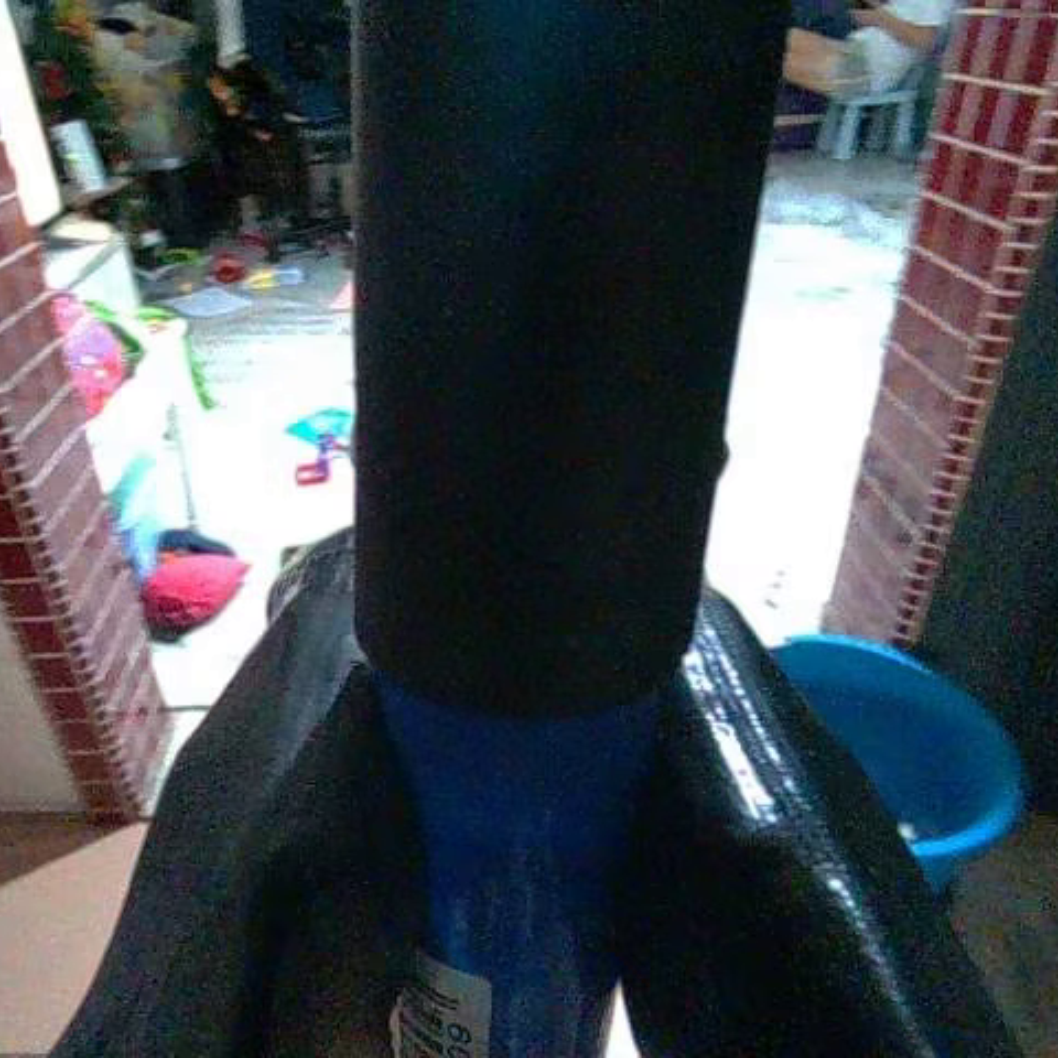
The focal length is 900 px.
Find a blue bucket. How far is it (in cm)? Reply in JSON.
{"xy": [895, 704], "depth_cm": 89.7}
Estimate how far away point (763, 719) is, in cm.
6.3
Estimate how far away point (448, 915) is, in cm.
6.8
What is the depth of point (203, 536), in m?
1.53
